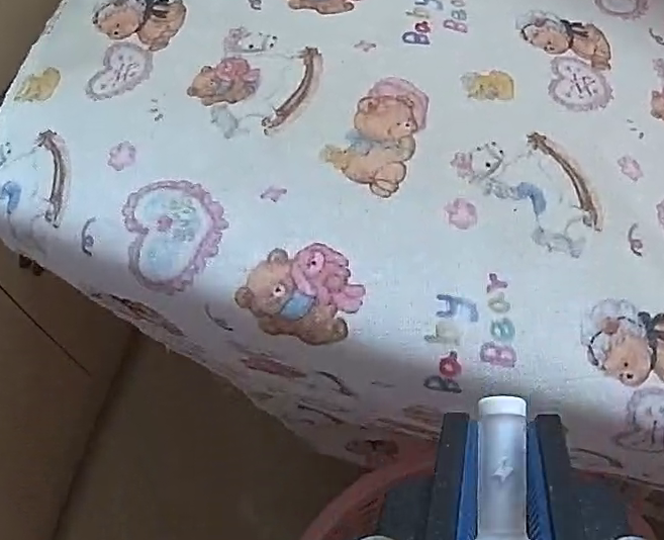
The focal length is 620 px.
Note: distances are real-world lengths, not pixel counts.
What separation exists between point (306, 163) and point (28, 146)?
0.099m

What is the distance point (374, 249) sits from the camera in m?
0.175

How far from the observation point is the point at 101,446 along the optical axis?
0.562 m

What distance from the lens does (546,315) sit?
0.165 meters

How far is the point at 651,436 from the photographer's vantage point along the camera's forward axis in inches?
6.03

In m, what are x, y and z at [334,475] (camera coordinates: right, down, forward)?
(-0.004, 0.186, 0.546)

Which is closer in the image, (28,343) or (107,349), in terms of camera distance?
(28,343)

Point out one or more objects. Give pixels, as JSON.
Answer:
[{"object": "small white tube", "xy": [502, 537]}]

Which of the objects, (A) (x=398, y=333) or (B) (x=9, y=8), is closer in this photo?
(A) (x=398, y=333)

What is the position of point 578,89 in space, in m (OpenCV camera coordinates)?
(0.088, -0.067, 0.207)

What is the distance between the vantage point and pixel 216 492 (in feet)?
1.780

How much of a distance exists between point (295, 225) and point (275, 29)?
0.282 feet

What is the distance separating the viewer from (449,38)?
21.8 centimetres

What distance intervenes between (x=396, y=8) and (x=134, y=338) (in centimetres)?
47.2

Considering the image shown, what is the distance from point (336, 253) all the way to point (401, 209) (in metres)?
0.024

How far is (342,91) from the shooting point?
0.203 metres

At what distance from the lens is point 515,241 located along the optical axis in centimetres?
17.6

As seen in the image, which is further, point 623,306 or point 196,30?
point 196,30
